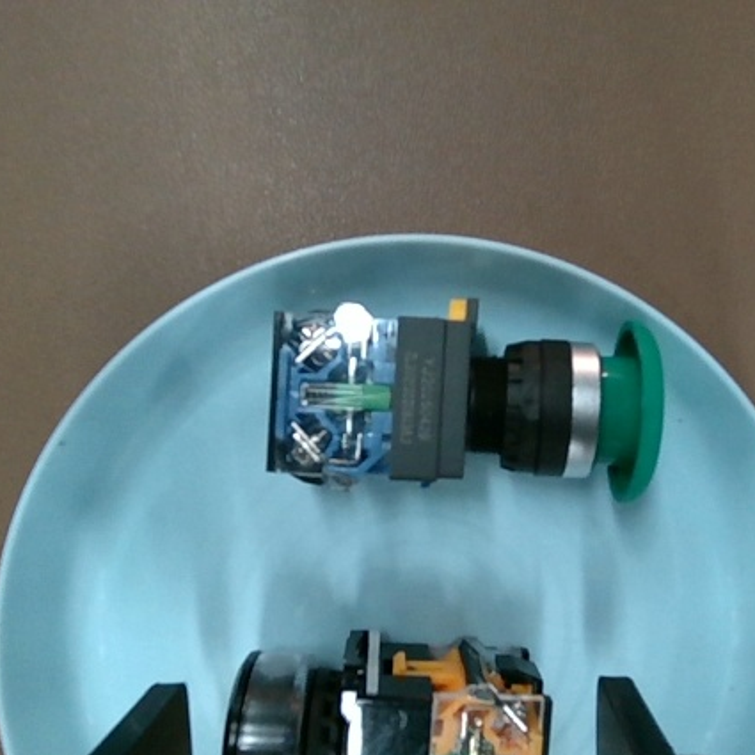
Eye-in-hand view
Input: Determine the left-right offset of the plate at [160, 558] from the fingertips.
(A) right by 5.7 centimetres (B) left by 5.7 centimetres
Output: B
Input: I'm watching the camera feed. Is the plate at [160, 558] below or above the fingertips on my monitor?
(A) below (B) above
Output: B
